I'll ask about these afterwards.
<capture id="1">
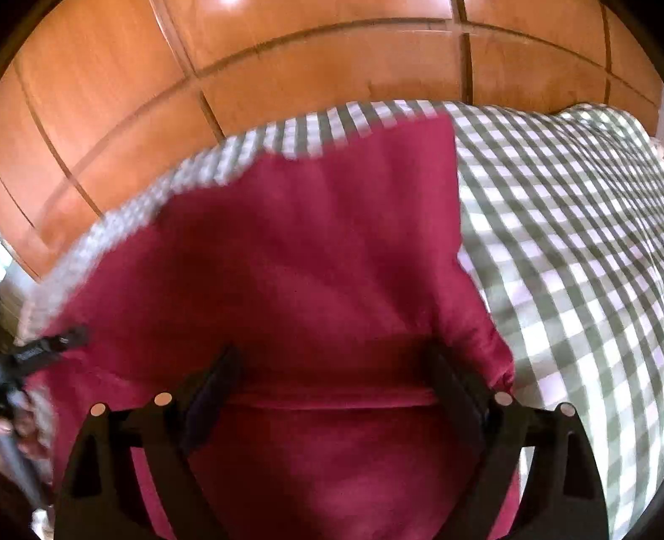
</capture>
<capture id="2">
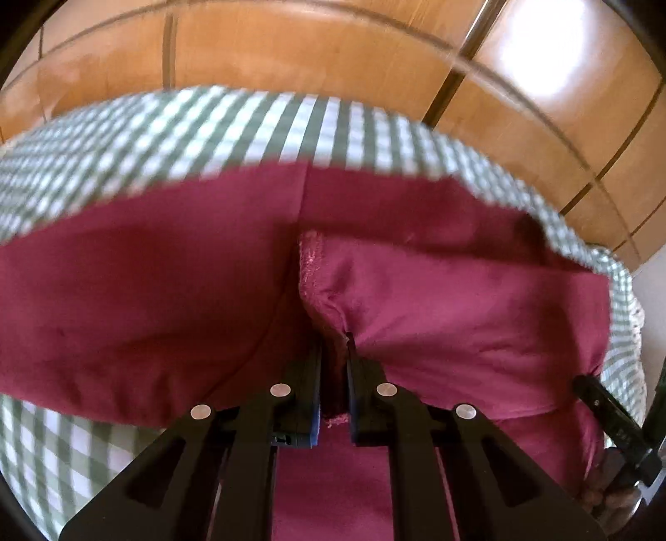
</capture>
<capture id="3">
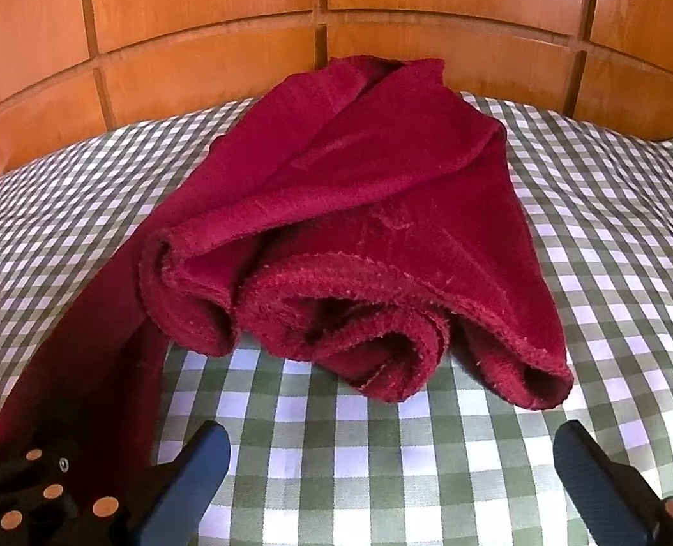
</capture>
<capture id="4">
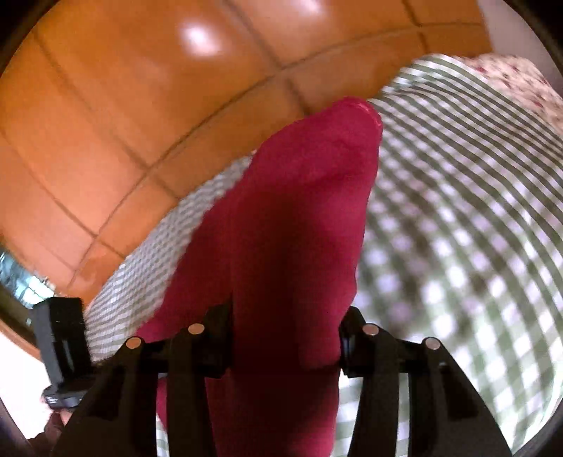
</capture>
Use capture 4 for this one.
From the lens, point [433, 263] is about 15.0 centimeters away.
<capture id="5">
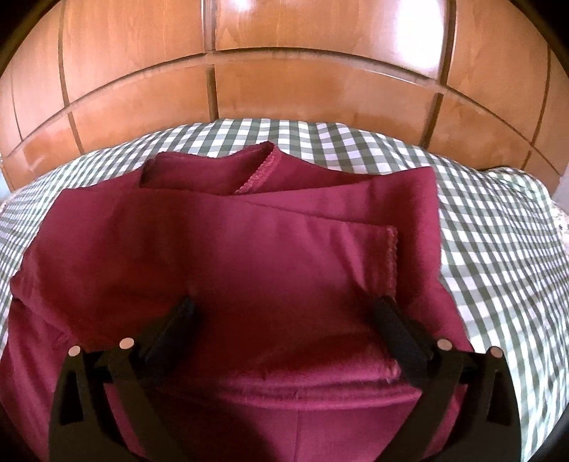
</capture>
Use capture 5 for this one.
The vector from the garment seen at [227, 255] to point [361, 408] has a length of 11.7 centimeters.
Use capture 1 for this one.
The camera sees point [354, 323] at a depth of 12.6 centimeters.
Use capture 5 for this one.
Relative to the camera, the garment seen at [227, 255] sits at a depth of 13.1 centimeters.
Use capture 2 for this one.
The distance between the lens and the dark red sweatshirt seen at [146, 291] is 12.3 centimeters.
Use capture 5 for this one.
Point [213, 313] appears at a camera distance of 11.2 centimeters.
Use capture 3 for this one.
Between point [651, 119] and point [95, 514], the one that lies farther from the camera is point [651, 119].
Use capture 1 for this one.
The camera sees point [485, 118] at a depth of 23.1 centimeters.
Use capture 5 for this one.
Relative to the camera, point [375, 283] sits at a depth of 11.7 centimeters.
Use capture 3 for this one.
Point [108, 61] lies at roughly 51.0 centimeters from the camera.
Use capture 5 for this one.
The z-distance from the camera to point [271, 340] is 10.0 centimeters.
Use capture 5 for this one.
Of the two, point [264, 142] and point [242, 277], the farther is point [264, 142].
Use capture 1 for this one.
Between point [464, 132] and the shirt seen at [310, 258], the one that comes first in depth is the shirt seen at [310, 258].
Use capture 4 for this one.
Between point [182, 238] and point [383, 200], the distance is 40.9 centimeters.
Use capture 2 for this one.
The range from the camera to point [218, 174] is 16.3 centimeters.
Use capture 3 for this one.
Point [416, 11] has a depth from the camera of 46.9 centimeters.
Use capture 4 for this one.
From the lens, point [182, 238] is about 45.3 centimeters away.
